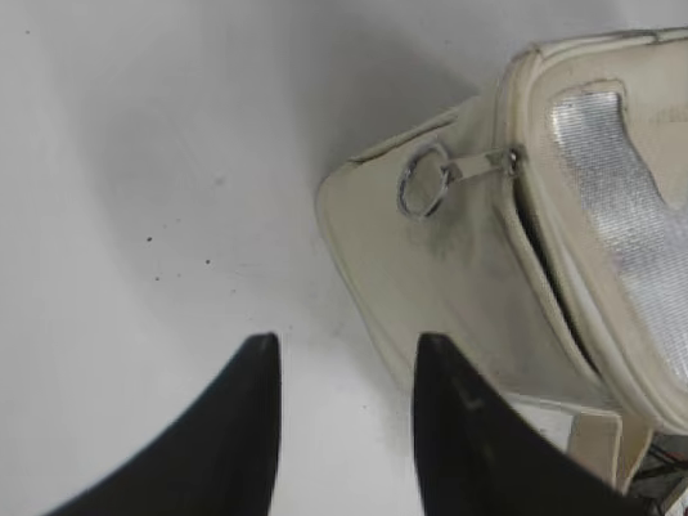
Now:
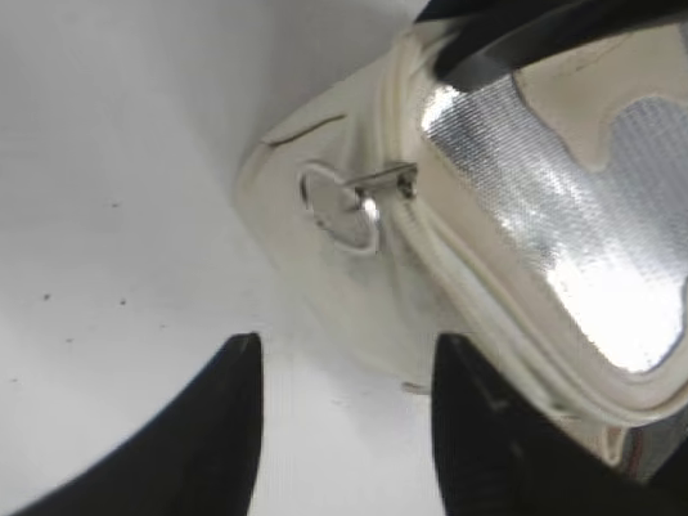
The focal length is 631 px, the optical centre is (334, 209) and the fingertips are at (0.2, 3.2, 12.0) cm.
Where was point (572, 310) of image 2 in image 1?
[643, 317]
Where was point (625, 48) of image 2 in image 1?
out of view
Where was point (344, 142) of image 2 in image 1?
[454, 136]
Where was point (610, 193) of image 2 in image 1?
[682, 232]
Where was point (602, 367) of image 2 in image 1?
[661, 374]
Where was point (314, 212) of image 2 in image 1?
[406, 198]
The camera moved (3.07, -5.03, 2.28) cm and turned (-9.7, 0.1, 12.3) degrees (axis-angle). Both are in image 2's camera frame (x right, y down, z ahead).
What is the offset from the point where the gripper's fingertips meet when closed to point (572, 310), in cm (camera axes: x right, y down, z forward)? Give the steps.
Same point in image 1: (643, 317)
Lens distortion: small
With the camera's turn undone = (643, 317) rotated by (9.7, -0.1, -12.3) degrees = (644, 142)
Disparity in y = 142 − 310 = -168 px
Pixels from centre = 142 − 209 = -67 px
Depth = (focal length × move down − pixels from centre × move ahead) ÷ disparity = (631 × (-5.03) − (-67) × 2.28) ÷ (-168) = (-3173.93 − (-152.76)) ÷ (-168) = -3021.17 ÷ (-168) = 18.0 cm
Right of the camera = (x − centre x) × depth ÷ focal length = (572 − 334) × 18.0 ÷ 631 = 6.8 cm
Down from the camera = (y − centre y) × depth ÷ focal length = (310 − 209) × 18.0 ÷ 631 = 2.9 cm
Offset = (right, down, depth) − fingertips = (6.8, 2.9, 18.0) − (0.2, 3.2, 12.0) = (6.6, -0.3, 6.0) cm
Between the fingers? no
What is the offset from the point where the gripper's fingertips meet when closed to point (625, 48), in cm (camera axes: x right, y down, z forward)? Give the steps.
Same point in image 1: out of view, so can't triangulate
Depth ≈ 20.5 cm
Right of the camera = (x − centre x) × depth ÷ focal length = (625 − 334) × 20.5 ÷ 631 = 9.5 cm
Down from the camera = (y − centre y) × depth ÷ focal length = (48 − 209) × 20.5 ÷ 631 = -5.2 cm
Offset = (right, down, depth) − fingertips = (9.5, -5.2, 20.5) − (0.2, 3.2, 12.0) = (9.3, -8.4, 8.5) cm
Between the fingers? no
